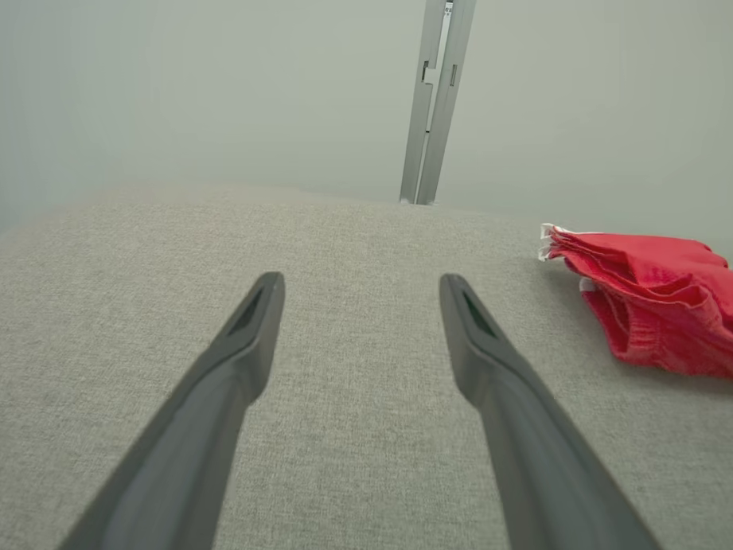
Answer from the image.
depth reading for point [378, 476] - 7.7 inches.
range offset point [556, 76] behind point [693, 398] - 16.9 inches.
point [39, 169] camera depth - 30.3 inches.
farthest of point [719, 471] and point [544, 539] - Point [719, 471].
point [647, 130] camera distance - 28.7 inches.
